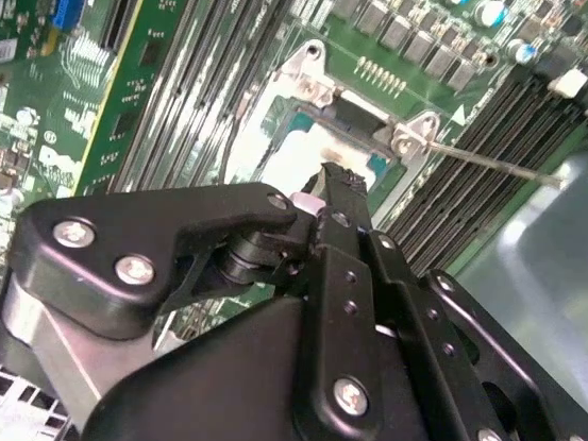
<question>Say the depth of the spot at <45, 174>.</question>
<answer>19.6 cm</answer>
<question>Less than 5 cm from the camera: is that where the spot at <304, 366> is? Write 1 for yes and 0 for no.</question>
<answer>0</answer>
<question>At what distance from the camera does the spot at <233, 100> appear?</question>
<answer>17.3 cm</answer>
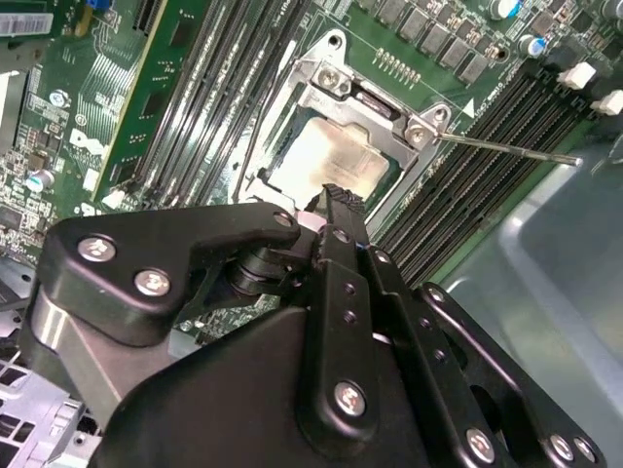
<question>Say the depth of the spot at <391, 239>.</question>
<answer>20.4 cm</answer>
<question>Less than 10 cm from the camera: is that where the spot at <40, 166> is? Write 1 for yes and 0 for no.</question>
<answer>0</answer>
<question>At what distance from the camera does the spot at <494, 22> appear?</question>
<answer>15.3 cm</answer>
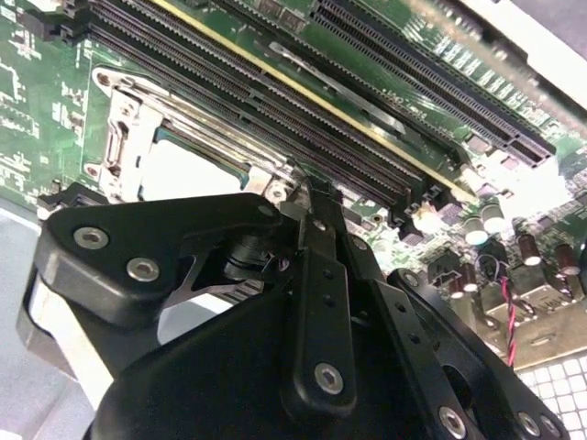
<question>Say the depth of the spot at <389, 214>.</question>
<answer>14.9 cm</answer>
<question>Less than 12 cm from the camera: is that where the spot at <197, 149> is? Write 1 for yes and 0 for no.</question>
<answer>0</answer>
<question>At what distance from the camera does the spot at <69, 176> appear?</question>
<answer>18.8 cm</answer>
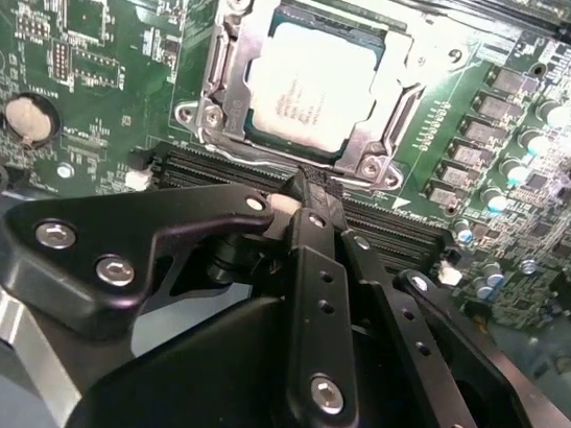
<question>Say the depth of the spot at <460, 76>.</question>
<answer>15.8 cm</answer>
<question>Less than 7 cm from the camera: is that where the spot at <274, 266> is? Write 1 for yes and 0 for no.</question>
<answer>0</answer>
<question>At what distance from the camera does the spot at <553, 389> appear?</question>
<answer>17.4 cm</answer>
